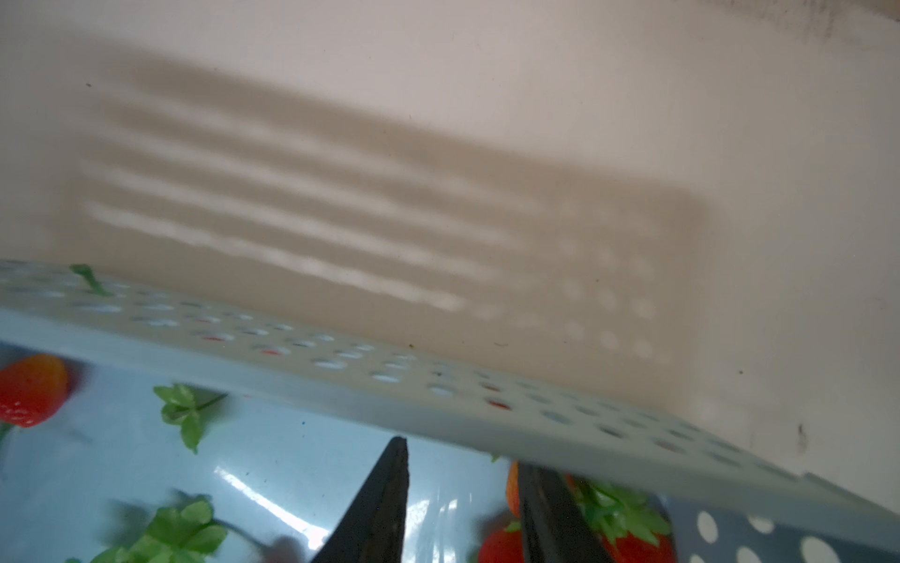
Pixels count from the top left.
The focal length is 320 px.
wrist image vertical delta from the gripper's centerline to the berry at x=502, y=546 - down by 5.4 cm
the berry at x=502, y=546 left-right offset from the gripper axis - right by 1.9 cm
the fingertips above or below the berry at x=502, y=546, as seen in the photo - above
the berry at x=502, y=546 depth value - 12.2 cm
